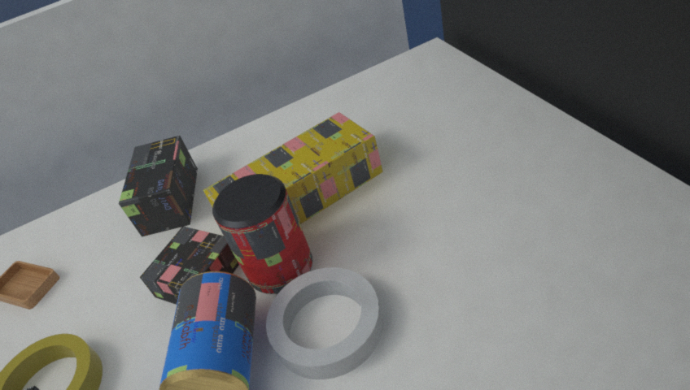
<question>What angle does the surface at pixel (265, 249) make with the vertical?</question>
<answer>0 degrees</answer>
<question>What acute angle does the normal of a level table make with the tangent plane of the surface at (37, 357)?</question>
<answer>0 degrees</answer>
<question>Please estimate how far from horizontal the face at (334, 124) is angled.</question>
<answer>0 degrees</answer>
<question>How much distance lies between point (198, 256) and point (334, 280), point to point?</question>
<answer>15 centimetres</answer>
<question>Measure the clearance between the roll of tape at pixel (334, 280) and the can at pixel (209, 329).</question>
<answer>1 centimetre</answer>
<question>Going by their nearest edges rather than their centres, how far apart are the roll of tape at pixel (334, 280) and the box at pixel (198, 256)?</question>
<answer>8 centimetres</answer>
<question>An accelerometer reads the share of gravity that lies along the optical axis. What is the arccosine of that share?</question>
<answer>49 degrees</answer>
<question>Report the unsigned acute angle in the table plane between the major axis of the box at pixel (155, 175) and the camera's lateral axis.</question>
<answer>83 degrees</answer>
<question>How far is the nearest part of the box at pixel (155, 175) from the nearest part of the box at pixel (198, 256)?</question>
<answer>4 centimetres</answer>
